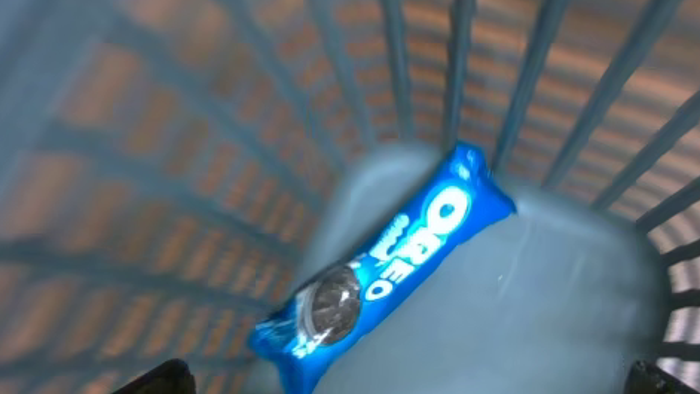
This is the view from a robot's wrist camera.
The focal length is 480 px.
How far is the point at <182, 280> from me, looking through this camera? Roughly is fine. 0.23 metres
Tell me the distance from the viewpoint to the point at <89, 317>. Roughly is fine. 0.19 metres
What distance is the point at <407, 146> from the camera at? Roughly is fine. 0.32 metres
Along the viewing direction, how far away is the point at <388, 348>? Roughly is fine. 0.31 metres
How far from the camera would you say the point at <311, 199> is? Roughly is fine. 0.31 metres
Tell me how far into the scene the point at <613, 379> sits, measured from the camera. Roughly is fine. 0.28 metres
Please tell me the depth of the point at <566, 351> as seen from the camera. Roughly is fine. 0.29 metres
